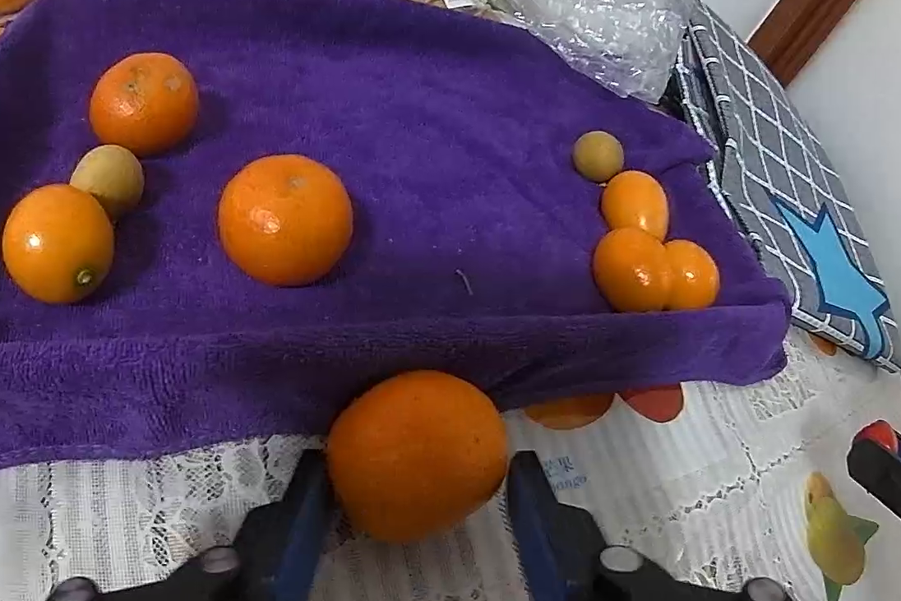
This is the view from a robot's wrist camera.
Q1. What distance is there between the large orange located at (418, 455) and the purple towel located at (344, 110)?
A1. Roughly 16.6 cm.

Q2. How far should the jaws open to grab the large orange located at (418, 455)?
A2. Somewhere near 4.0 cm.

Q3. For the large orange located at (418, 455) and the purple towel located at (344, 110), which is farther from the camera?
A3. I think the purple towel.

